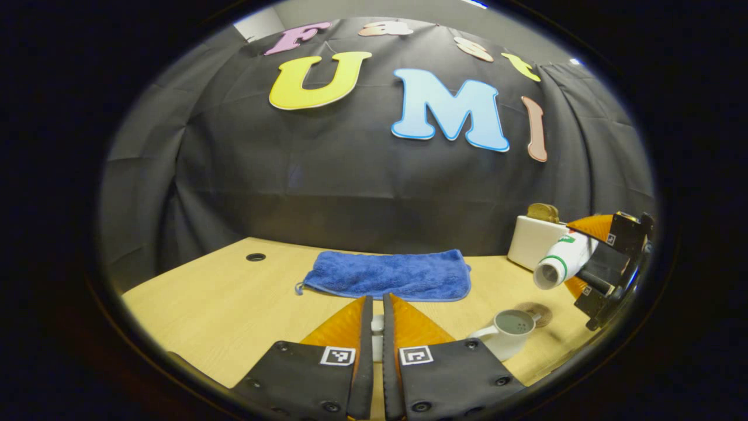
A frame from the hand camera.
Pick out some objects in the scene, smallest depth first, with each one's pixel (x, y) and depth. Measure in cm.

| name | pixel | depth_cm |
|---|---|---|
| blue towel | [444, 276] | 39.7 |
| white box | [532, 239] | 45.4 |
| blue letter M | [422, 89] | 50.3 |

